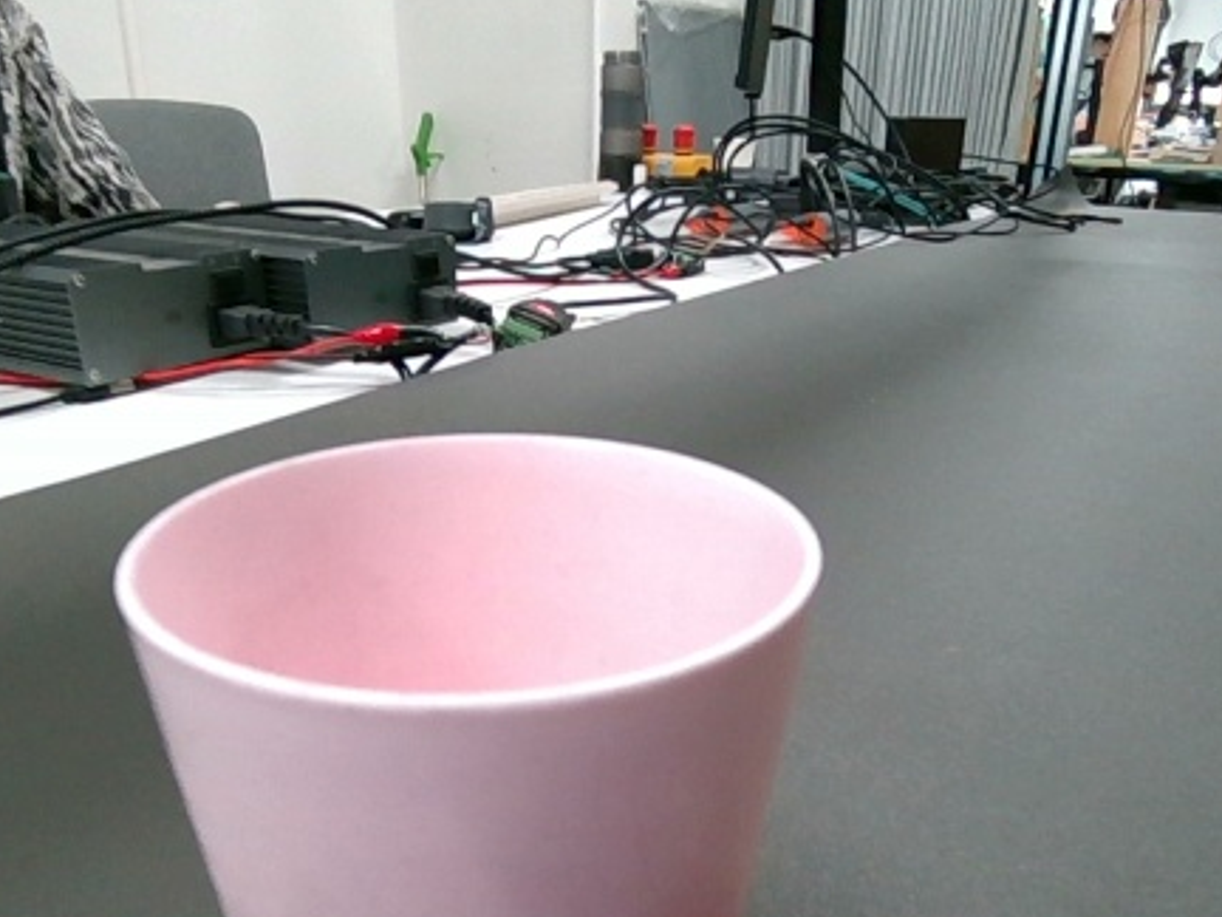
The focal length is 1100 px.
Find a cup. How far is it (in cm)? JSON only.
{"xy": [536, 887], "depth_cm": 10.1}
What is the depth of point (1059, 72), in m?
1.56
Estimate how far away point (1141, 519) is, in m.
0.37
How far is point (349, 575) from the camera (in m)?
0.15
